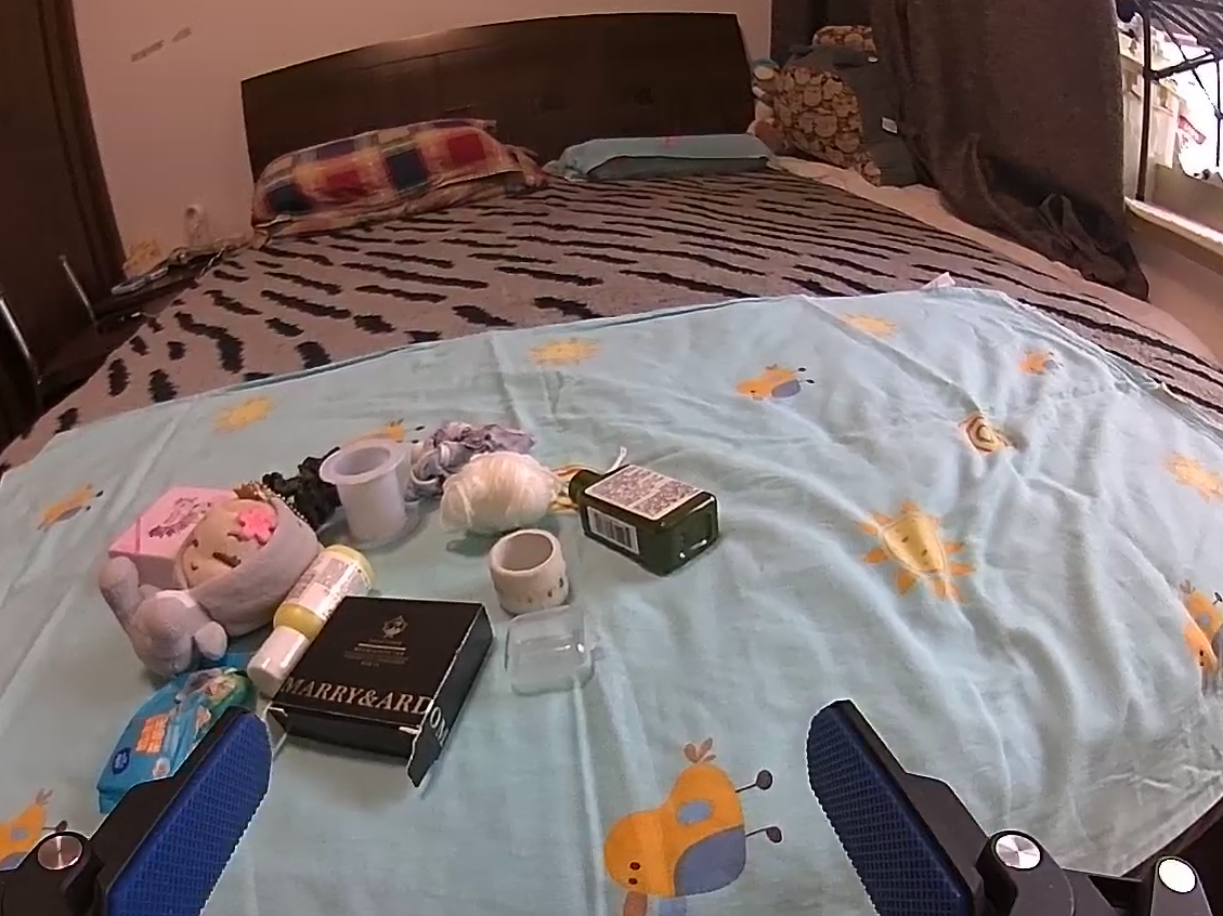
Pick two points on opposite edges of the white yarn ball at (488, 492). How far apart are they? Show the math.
Real size ≈ 5.8 cm
Edge pixels: (442, 492), (558, 492)
Size in pixels = 558 − 442 = 116 px
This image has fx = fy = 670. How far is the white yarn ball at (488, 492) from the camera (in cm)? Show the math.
Depth = focal length × real size / size in pixels = 670 × 5.8 / 116 = 33.5 cm
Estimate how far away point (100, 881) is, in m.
0.060
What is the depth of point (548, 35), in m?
1.504
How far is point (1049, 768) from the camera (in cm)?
18.2
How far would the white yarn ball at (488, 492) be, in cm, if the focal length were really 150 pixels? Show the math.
Depth = focal length × real size / size in pixels = 150 × 5.8 / 116 = 7.5 cm
